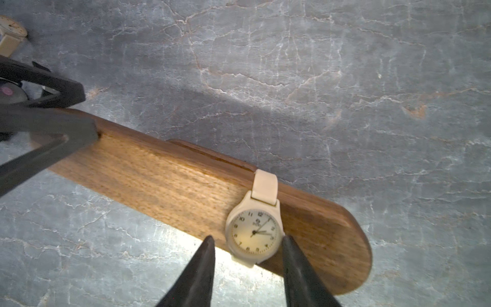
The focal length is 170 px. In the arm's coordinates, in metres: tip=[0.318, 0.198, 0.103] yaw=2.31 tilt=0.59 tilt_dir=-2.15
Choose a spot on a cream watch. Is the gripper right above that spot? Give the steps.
Cream watch: pixel (253, 230)
Going straight down, the gripper lands at: (247, 247)
Error right in the picture ≈ 0.004 m
Error up in the picture ≈ 0.011 m
Picture right, in the arm's axes = (cos(yaw), sin(yaw)) = (cos(2.31), sin(2.31)) = (-0.674, 0.739)
Picture up, in the arm's axes = (-sin(yaw), cos(yaw)) = (-0.739, -0.674)
Move = error right × picture right + error up × picture up = 0.004 × (-0.674, 0.739) + 0.011 × (-0.739, -0.674) = (-0.011, -0.004) m
Goal = tip + move = (0.318, 0.198) + (-0.011, -0.004) = (0.307, 0.194) m
Distance to move = √((-0.011)² + (-0.004)²) = 0.012 m
Lined up (within 0.02 m)? 0.012 < 0.02, so yes
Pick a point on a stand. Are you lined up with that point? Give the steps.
Stand: pixel (170, 183)
Going straight down, the gripper lands at: (247, 247)
Error right in the picture ≈ -0.048 m
Error up in the picture ≈ 0.030 m
Picture right, in the arm's axes = (cos(yaw), sin(yaw)) = (cos(2.31), sin(2.31)) = (-0.674, 0.739)
Picture up, in the arm's axes = (-sin(yaw), cos(yaw)) = (-0.739, -0.674)
Move = error right × picture right + error up × picture up = -0.048 × (-0.674, 0.739) + 0.030 × (-0.739, -0.674) = (0.010, -0.056) m
Goal = tip + move = (0.318, 0.198) + (0.010, -0.056) = (0.328, 0.142) m
Distance to move = √(0.010² + (-0.056)²) = 0.057 m
Lined up (within 0.02 m)? 0.057 ≥ 0.02, so no
